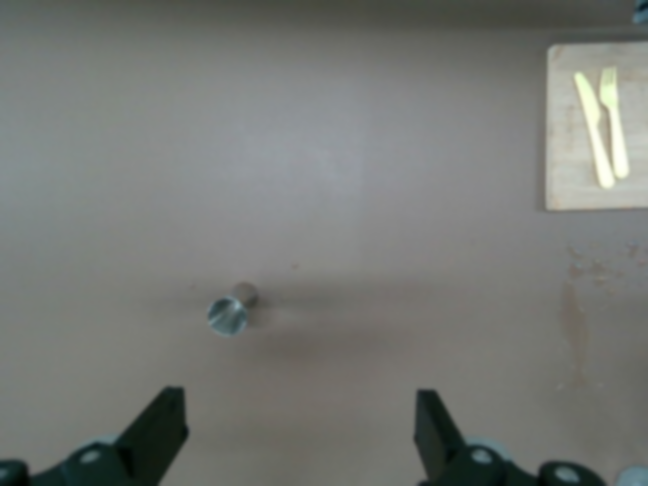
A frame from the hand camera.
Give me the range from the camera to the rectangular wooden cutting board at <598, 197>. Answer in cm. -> 57.3
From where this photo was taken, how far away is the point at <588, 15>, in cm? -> 55.6
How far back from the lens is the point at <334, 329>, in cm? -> 60.1
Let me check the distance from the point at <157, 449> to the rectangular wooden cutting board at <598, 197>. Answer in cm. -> 65.3
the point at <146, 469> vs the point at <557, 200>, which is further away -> point at <557, 200>
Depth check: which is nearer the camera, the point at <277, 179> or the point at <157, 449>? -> point at <157, 449>
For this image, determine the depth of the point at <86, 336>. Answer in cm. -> 58.8
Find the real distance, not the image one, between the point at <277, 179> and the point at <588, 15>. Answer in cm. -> 50.2
